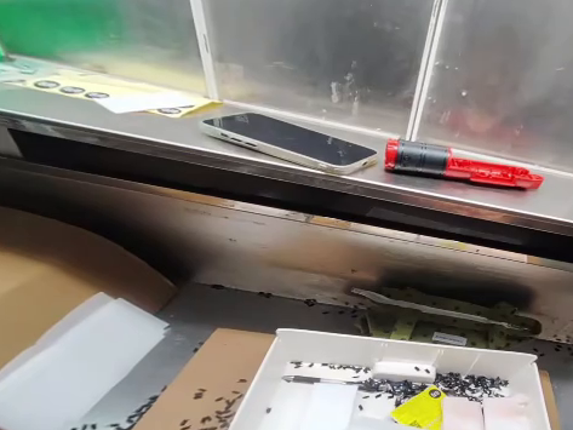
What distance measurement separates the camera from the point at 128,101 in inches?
19.56

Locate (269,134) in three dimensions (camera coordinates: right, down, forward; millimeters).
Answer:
(-12, -119, 532)

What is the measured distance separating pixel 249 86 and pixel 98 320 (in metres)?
0.460

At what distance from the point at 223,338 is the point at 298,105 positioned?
0.469m

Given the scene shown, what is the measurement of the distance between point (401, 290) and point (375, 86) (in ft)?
1.285

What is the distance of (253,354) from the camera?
0.643m

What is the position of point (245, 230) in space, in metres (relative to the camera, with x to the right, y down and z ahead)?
(-0.055, 0.035, 0.677)

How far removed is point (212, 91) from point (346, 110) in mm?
146

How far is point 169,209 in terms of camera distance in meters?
0.715

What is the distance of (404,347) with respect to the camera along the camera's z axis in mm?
516

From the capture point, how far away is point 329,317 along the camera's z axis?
70.9 centimetres

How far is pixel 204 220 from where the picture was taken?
700mm

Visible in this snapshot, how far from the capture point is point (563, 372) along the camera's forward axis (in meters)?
0.526

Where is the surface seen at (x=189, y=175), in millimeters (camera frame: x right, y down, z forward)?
(-117, -64, 658)

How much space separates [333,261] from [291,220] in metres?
0.104

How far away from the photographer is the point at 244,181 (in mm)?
628

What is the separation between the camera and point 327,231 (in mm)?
613
